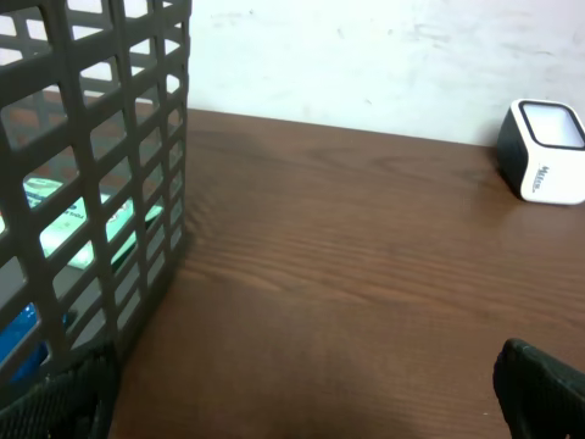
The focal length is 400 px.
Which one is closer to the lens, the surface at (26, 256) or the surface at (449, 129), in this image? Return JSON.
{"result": "surface at (26, 256)"}

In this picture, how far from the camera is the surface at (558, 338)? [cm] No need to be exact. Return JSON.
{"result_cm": 30}

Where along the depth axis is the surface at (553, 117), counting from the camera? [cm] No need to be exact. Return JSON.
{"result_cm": 47}

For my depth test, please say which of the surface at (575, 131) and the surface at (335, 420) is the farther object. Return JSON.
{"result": "surface at (575, 131)"}

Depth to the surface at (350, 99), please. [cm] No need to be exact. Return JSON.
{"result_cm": 57}

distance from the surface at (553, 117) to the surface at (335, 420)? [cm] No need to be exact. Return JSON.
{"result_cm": 45}

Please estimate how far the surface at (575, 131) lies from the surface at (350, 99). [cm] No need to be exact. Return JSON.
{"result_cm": 29}

